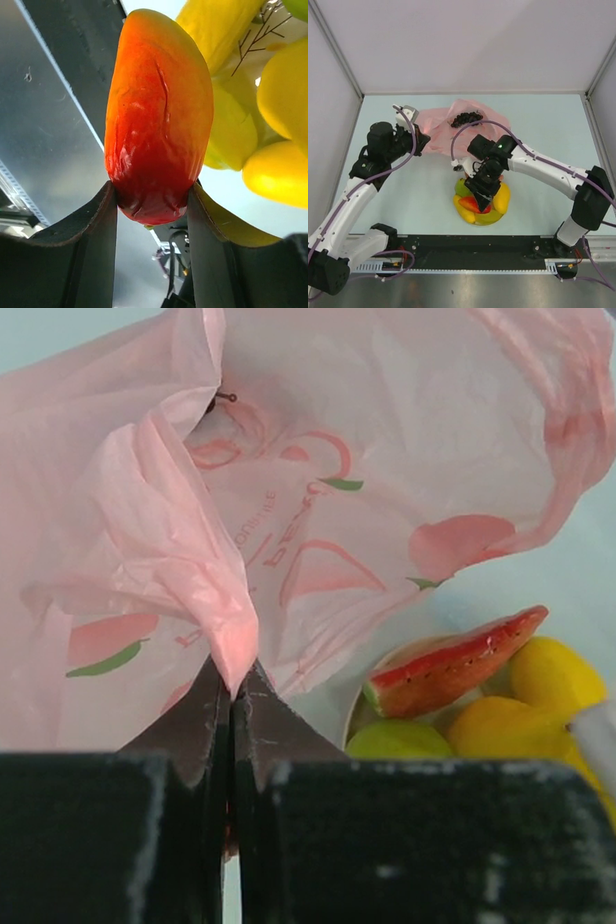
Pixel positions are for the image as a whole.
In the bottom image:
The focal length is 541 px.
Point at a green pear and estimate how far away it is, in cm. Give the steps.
Pixel: (399, 740)
Endpoints: (350, 739), (445, 739)
Span in pixels = 445 - 350 = 95 px
Physical span ≈ 6.1 cm
Distance = focal length · physical span / span in pixels = 541 · 6.1 / 95 = 34.7 cm
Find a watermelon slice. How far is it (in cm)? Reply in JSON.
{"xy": [455, 662], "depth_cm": 36.6}
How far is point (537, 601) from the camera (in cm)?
46.9
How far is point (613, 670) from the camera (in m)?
0.456
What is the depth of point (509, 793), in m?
0.033
